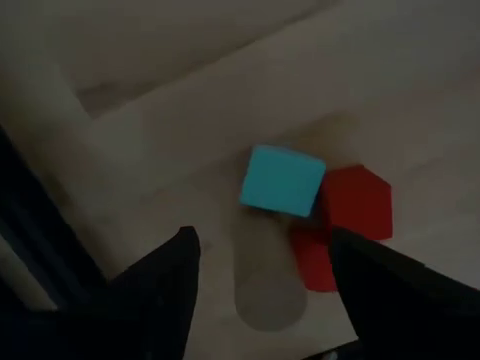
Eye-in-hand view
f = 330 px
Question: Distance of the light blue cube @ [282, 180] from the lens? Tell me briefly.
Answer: Somewhere near 6 inches.

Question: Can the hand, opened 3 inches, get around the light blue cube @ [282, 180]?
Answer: yes

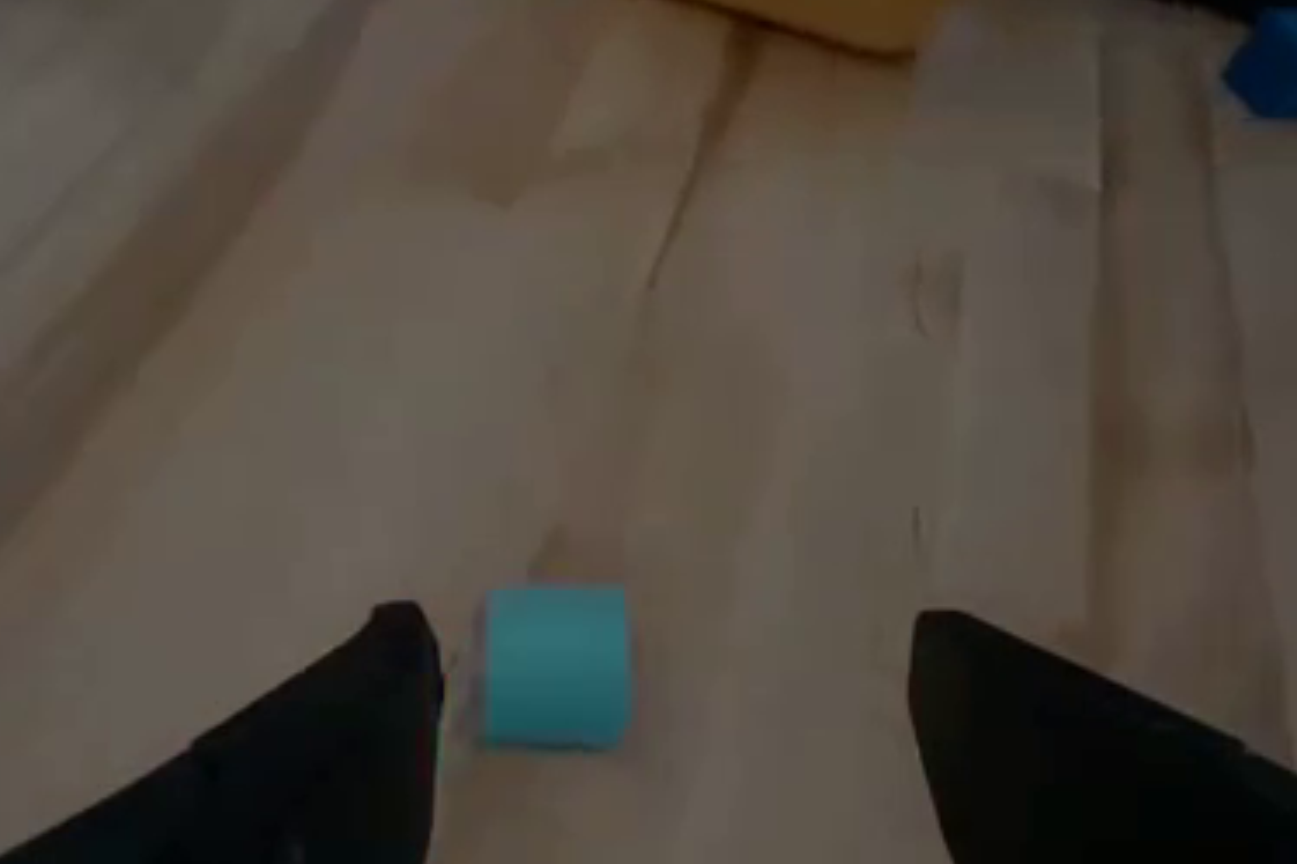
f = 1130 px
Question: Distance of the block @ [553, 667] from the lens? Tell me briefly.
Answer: Somewhere near 9 inches.

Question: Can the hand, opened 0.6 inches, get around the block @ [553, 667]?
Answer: no

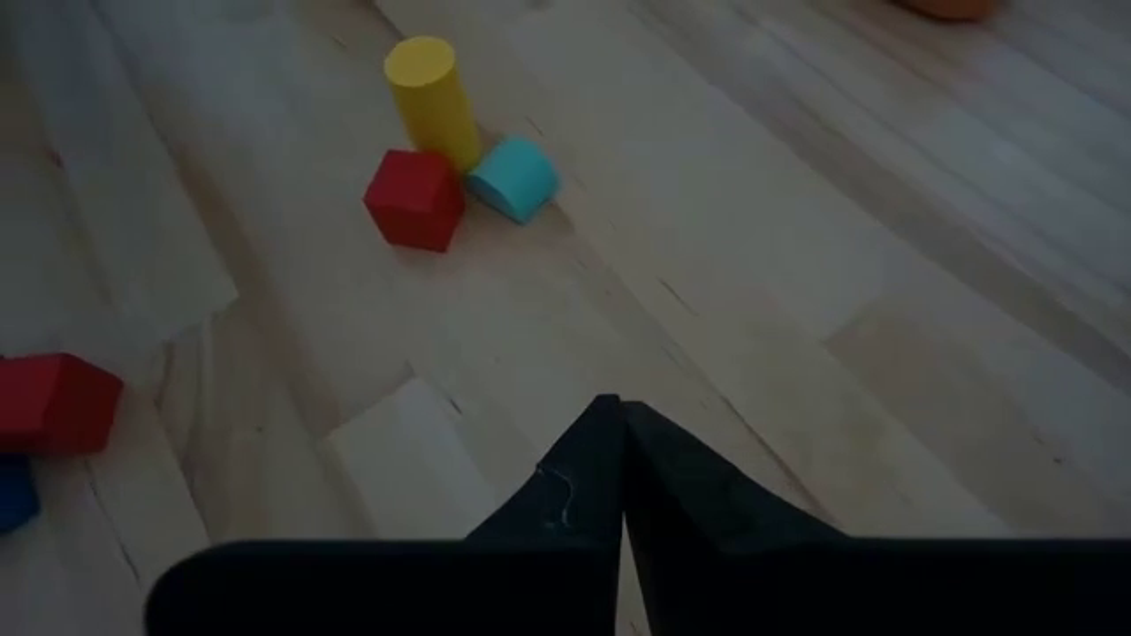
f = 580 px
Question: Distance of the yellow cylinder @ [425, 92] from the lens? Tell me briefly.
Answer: Somewhere near 9 inches.

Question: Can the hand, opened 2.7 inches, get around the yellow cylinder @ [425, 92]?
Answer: yes

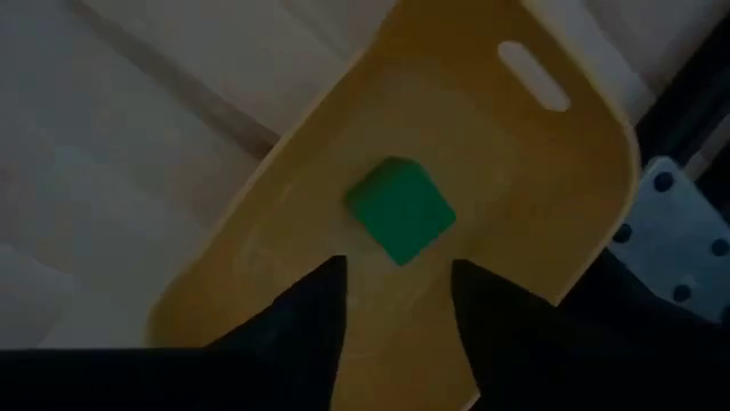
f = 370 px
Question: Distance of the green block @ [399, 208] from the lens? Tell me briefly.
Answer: Somewhere near 6 inches.

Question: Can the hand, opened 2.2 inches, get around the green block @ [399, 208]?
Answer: yes

